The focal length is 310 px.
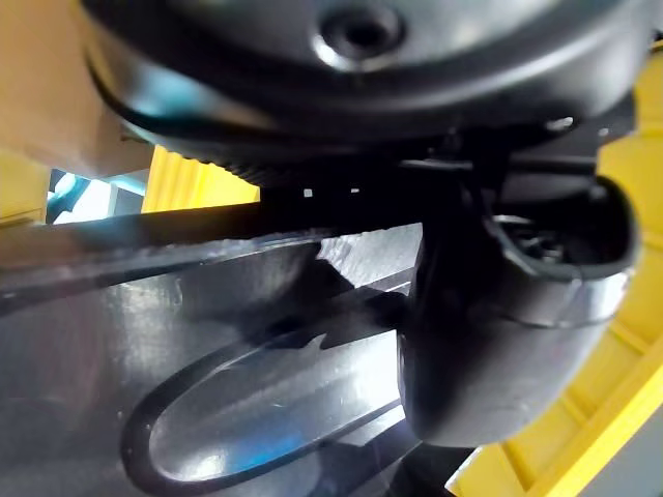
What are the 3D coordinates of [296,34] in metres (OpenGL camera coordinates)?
(-0.006, 0.030, -0.041)

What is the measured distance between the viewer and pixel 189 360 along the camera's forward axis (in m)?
0.080

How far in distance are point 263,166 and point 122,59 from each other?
27mm

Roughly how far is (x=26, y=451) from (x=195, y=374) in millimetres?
39

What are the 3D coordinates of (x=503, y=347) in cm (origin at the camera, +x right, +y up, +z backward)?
(3.1, -1.6, -6.0)

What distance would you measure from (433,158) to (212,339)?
6.8cm

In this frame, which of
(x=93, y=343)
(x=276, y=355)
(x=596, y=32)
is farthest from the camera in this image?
(x=276, y=355)

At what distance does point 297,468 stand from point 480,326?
106 millimetres

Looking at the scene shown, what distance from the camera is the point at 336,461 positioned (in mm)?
134

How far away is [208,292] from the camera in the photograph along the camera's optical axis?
7.1cm

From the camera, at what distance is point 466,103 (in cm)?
4.8

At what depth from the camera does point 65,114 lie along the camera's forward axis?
0.487 m

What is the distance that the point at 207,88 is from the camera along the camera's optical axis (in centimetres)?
4.8

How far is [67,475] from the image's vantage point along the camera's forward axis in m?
0.080

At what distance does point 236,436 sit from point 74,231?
7.6cm

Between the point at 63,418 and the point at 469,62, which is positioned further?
the point at 63,418

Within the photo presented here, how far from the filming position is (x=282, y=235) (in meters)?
0.069

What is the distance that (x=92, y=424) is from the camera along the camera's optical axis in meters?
0.077

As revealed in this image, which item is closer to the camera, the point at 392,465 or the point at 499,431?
the point at 499,431

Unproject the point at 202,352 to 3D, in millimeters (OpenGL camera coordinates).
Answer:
(-37, -23, -81)

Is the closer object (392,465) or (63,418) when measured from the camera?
(63,418)

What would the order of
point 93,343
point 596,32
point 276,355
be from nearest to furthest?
point 596,32
point 93,343
point 276,355

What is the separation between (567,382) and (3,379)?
122 millimetres
